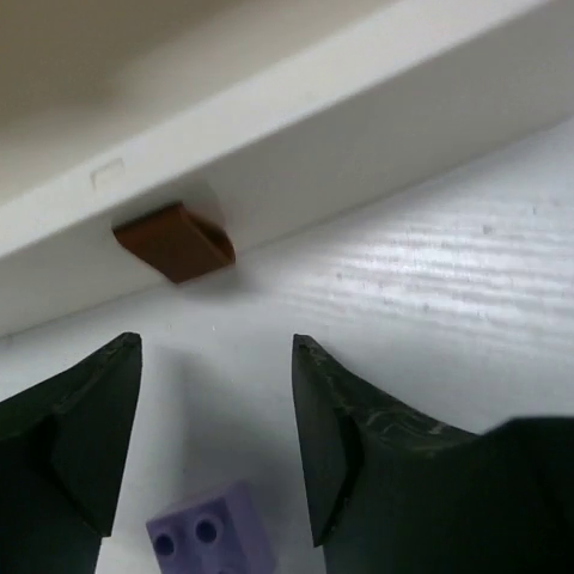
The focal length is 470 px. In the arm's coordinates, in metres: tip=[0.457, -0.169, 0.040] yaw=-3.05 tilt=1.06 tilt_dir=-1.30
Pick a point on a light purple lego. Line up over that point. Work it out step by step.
Light purple lego: at (212, 538)
Going straight down, the gripper lands at: (236, 346)
Error right in the image ≈ -0.003 m
Error up in the image ≈ -0.061 m
Image right, in the arm's axes = (cos(yaw), sin(yaw)) = (cos(-3.05), sin(-3.05)) = (-0.996, -0.091)
Image up, in the arm's axes = (-sin(yaw), cos(yaw)) = (0.091, -0.996)
Move = error right × image right + error up × image up = -0.003 × (-0.996, -0.091) + (-0.061) × (0.091, -0.996) = (-0.003, 0.061) m
Goal = tip + move = (0.457, -0.169) + (-0.003, 0.061) = (0.454, -0.108) m
Length of the move = √((-0.003)² + 0.061²) = 0.061 m
Lined up before the move (within 0.02 m)? 0.061 ≥ 0.02, so no
